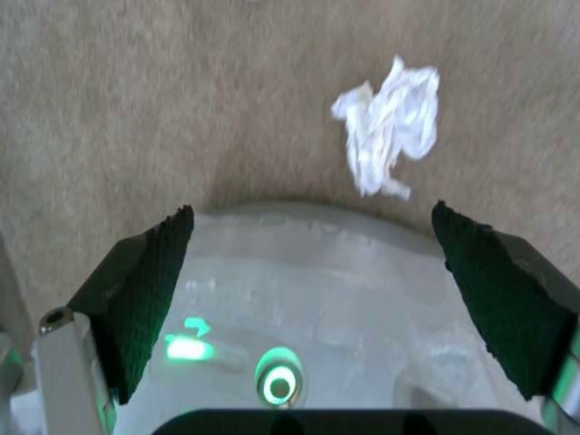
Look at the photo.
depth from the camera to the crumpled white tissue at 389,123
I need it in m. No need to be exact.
0.26 m.

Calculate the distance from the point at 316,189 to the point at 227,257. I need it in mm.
131 mm.

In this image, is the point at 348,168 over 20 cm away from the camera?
Yes.

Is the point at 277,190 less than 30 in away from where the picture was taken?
Yes.

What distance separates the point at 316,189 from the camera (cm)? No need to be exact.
33 cm.

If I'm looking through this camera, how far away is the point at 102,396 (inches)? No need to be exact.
3 in.

